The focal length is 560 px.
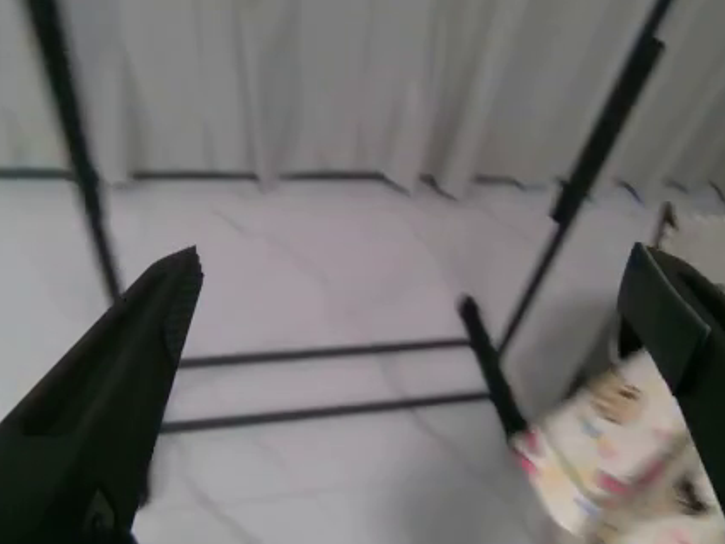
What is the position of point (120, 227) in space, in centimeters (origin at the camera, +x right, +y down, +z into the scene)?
(-59.8, -10.9, 137.0)

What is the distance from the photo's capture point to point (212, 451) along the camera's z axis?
1009mm

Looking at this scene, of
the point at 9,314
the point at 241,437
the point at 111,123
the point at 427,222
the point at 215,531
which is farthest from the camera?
the point at 427,222

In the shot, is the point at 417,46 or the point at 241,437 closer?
the point at 241,437

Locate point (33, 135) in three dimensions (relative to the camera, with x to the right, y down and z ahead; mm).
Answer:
(-829, -344, 1396)

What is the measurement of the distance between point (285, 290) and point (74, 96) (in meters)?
0.748

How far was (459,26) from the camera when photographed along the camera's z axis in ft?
4.446

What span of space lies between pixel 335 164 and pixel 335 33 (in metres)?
0.369

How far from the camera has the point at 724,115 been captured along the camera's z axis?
168.4 cm

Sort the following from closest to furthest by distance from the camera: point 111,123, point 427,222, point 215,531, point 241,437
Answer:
point 215,531 < point 241,437 < point 111,123 < point 427,222

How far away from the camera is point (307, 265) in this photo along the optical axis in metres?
1.385

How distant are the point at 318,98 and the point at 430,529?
42.56 inches

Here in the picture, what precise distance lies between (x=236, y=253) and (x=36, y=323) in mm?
457

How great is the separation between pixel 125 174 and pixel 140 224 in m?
0.156

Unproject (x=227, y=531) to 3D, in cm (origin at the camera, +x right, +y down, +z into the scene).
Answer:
(-22.4, 43.3, 91.4)

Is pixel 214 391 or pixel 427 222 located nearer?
pixel 214 391

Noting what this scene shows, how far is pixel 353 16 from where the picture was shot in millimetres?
1351

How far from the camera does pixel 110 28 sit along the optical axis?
1265mm

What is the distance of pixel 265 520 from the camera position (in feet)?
3.064

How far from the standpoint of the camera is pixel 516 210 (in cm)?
167.7

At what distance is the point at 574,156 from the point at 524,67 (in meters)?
0.394

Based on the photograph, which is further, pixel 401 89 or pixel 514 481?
pixel 401 89

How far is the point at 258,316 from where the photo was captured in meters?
1.249
